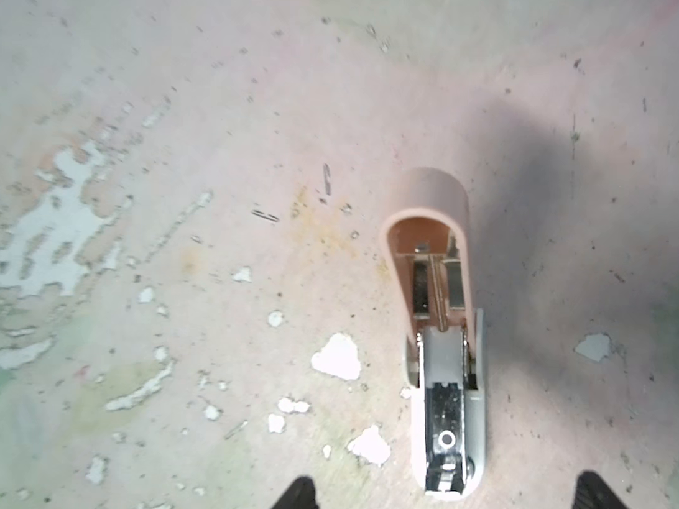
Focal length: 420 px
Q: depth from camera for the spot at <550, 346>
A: I'd say 0.144 m.
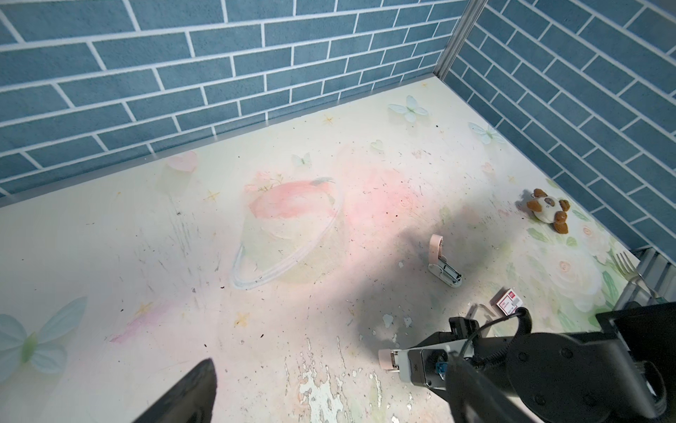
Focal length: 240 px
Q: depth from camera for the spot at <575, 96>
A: I'd say 0.592 m.
